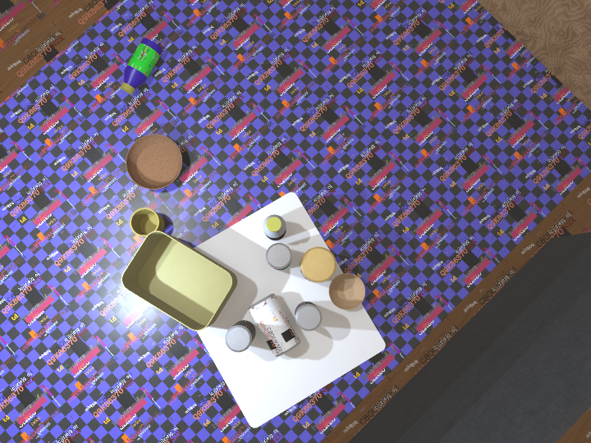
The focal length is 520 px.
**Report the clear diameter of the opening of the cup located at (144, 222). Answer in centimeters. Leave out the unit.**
5.6

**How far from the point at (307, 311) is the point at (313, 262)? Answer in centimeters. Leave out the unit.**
10.2

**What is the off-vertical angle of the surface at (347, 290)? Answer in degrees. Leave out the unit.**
90

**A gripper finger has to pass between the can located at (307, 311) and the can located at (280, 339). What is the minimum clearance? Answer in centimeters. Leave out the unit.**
1.3

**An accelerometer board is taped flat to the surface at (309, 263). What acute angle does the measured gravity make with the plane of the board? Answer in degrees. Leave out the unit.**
90

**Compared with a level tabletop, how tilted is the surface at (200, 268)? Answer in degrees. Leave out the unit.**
0

